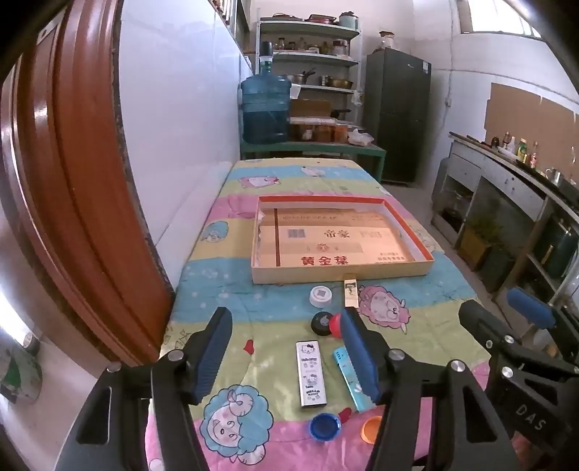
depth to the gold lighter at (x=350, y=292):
11.1 inches
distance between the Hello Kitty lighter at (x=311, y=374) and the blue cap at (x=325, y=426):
2.3 inches
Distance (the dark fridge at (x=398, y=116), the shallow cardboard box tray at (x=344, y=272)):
85.1 inches
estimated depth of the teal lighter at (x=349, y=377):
7.9 inches
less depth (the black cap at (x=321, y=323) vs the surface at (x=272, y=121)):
The black cap at (x=321, y=323)
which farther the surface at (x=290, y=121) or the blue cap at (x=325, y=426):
The surface at (x=290, y=121)
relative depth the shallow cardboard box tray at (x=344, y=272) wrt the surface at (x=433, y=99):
-48.5 inches
